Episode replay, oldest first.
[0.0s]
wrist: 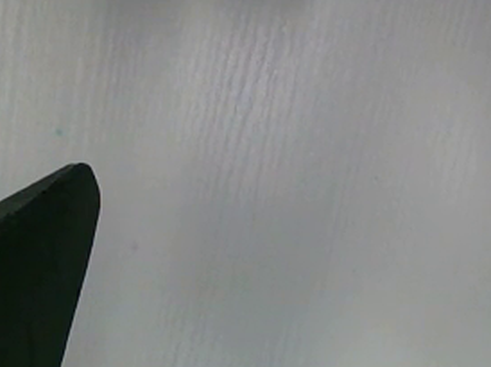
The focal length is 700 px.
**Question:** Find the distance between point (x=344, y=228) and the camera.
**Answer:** 28.2 centimetres.

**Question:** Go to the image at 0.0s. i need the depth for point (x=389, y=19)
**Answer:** 24.2 centimetres or so.

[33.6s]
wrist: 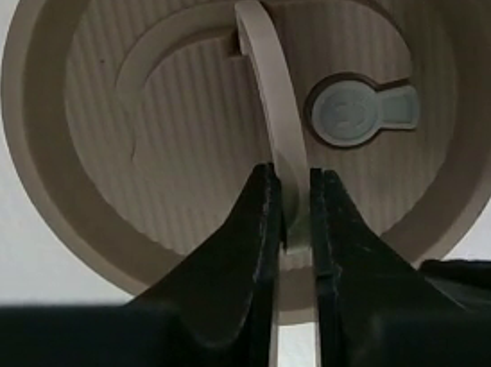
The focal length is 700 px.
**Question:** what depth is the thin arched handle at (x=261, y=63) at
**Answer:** Estimated at 14.1 centimetres.

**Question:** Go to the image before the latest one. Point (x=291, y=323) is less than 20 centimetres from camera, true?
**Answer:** no

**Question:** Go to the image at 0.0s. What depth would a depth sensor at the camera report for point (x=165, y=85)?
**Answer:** Around 24.2 centimetres.

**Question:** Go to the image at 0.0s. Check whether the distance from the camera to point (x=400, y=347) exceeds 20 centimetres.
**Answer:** yes

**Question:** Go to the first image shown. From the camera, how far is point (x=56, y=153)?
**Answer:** Depth: 24.8 centimetres.

